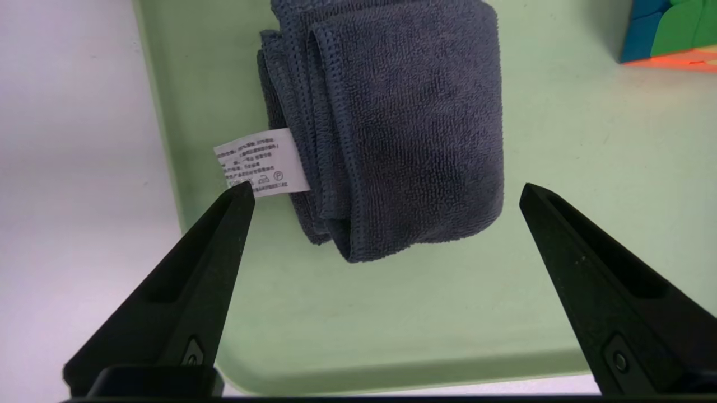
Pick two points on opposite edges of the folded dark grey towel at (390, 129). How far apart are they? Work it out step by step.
Real size ≈ 8.0 cm
Opposite edges: (290, 132), (502, 127)
Size in the image = sqrt((502 - 290)^2 + (132 - 127)^2) = 212 px
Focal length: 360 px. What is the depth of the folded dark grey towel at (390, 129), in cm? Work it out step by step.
Depth = focal length * real size / size in the image = 360 * 8.0 / 212 = 13.6 cm
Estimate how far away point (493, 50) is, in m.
0.13
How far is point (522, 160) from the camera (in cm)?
17.6
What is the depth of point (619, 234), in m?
0.19
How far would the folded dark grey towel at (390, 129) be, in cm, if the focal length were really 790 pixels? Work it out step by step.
Depth = focal length * real size / size in the image = 790 * 8.0 / 212 = 29.8 cm
